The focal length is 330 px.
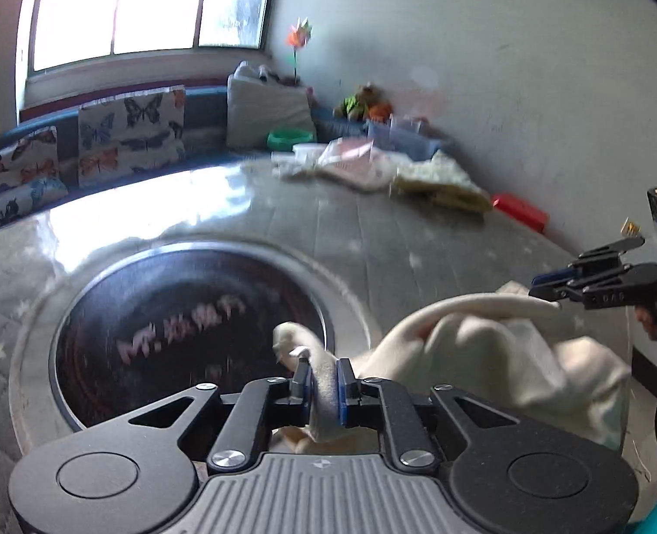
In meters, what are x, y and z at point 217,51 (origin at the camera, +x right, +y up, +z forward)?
(-0.910, 1.818, 2.138)

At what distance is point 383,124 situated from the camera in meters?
1.692

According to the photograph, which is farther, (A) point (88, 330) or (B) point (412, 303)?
(B) point (412, 303)

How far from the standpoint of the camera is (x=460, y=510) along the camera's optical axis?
0.041m

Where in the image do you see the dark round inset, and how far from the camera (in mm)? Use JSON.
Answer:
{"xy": [183, 326], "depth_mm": 235}

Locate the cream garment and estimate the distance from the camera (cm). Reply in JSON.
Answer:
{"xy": [474, 356], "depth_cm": 17.1}

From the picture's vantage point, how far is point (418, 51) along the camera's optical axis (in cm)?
158.3

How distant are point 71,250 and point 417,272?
394 mm

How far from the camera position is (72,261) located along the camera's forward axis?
0.885 ft

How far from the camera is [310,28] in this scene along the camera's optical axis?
1.841 m

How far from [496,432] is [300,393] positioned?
6.3 cm

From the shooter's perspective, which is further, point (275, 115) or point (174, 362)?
point (275, 115)

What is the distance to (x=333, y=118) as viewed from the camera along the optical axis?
6.506ft

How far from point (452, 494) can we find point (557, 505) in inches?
0.85

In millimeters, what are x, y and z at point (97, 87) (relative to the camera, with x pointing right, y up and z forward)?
(-1585, 1283, 1555)

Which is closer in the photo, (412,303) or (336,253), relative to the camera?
(412,303)

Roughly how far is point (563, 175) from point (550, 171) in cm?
7.2

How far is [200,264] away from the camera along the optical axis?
303 mm

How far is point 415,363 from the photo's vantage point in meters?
0.163
